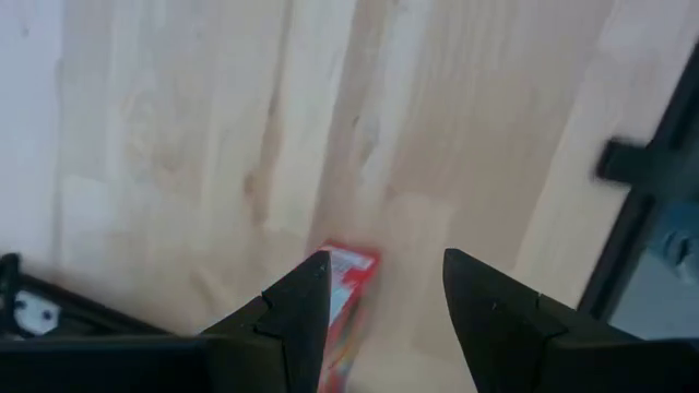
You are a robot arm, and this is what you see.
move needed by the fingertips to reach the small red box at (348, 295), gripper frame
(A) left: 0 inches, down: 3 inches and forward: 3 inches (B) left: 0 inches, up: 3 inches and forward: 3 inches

(A)

